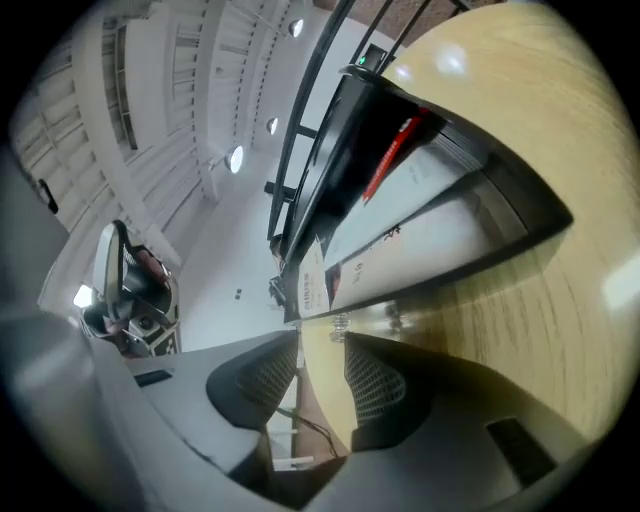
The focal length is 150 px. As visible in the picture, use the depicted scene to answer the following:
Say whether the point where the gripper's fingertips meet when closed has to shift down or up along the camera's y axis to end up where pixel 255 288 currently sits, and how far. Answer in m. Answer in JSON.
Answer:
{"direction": "down", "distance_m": 0.863}

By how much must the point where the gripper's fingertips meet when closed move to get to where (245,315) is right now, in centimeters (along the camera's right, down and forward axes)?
(-202.4, 156.2, 372.3)

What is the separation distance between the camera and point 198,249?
12.563 feet

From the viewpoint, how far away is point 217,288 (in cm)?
374.0

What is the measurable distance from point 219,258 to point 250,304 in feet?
5.398

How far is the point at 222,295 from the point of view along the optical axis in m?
3.740

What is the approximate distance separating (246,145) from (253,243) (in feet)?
16.725

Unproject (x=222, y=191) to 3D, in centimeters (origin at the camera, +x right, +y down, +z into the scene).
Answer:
(-351.4, -240.5, 475.8)

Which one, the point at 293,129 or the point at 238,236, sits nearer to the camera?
the point at 293,129

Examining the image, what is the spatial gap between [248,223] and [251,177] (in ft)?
7.466

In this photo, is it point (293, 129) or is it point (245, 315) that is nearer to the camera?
point (293, 129)

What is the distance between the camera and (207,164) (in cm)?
354.2

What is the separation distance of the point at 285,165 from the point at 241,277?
360.5 cm

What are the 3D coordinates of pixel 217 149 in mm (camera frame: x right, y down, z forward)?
(-3316, -3536, 3814)

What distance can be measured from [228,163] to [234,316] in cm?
399.4

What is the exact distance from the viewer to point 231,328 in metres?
3.542

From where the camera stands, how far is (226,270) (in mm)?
4021

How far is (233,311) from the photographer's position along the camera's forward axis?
3727 mm

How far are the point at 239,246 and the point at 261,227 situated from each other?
3.340 feet

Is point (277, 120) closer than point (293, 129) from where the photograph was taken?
No

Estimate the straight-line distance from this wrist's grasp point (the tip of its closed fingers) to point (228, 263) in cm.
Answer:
481.0

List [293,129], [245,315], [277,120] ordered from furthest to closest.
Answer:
[277,120] > [245,315] > [293,129]

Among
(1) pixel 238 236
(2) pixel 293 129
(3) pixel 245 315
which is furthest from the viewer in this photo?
(1) pixel 238 236

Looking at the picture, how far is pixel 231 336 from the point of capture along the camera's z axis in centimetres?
346.3

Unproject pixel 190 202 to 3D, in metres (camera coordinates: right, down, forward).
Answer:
(-4.043, -1.730, 3.803)

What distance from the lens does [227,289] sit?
3855 millimetres
